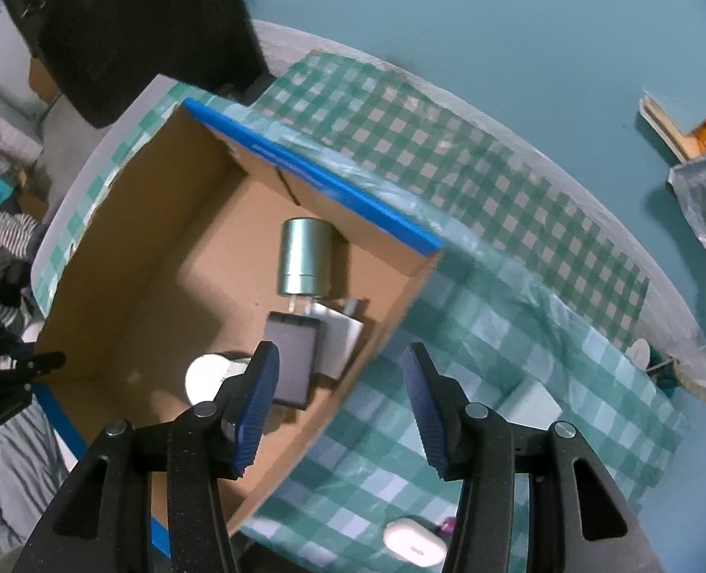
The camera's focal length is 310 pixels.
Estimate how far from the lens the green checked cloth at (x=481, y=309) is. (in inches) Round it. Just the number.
11
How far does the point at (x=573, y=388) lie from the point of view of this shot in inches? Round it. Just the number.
10
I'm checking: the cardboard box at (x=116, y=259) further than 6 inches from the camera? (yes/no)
yes
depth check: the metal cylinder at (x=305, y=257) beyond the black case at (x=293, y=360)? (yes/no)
yes
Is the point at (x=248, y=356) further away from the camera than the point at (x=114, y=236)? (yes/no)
yes
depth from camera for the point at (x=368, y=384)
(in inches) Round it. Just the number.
10
